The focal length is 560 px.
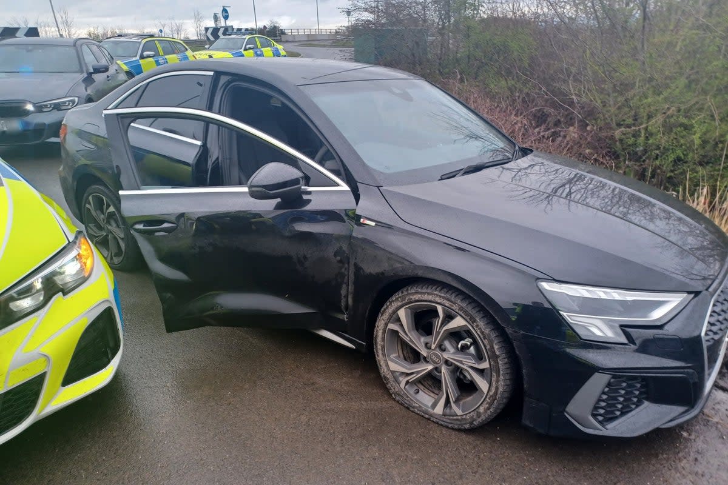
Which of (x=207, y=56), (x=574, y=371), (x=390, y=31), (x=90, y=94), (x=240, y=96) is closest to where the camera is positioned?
(x=574, y=371)

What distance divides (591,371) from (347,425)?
1.14 metres

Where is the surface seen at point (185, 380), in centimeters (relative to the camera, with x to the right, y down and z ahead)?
(-97, 75, 302)

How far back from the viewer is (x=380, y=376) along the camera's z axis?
9.90 feet

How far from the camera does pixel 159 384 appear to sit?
9.82ft

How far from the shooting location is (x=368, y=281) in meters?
2.59

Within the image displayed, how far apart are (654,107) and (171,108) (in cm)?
459

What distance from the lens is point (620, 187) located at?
3059 mm

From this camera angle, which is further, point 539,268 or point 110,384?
point 110,384

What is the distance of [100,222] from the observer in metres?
4.30

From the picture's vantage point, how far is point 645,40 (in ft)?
19.7

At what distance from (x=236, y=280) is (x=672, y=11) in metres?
5.46

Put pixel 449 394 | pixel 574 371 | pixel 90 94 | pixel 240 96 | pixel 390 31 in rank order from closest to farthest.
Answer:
pixel 574 371 → pixel 449 394 → pixel 240 96 → pixel 90 94 → pixel 390 31

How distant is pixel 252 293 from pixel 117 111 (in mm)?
1446

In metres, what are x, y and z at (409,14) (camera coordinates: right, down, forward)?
(0.80, -4.02, 9.84)

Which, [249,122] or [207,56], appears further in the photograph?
[207,56]

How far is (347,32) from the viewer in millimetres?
11625

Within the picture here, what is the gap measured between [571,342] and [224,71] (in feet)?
7.56

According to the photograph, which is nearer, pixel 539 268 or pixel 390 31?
pixel 539 268

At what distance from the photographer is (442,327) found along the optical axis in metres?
2.48

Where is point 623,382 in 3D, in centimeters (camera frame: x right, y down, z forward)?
(100, 54, 214)

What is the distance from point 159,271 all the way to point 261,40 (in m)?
19.4

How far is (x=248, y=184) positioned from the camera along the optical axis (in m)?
2.70
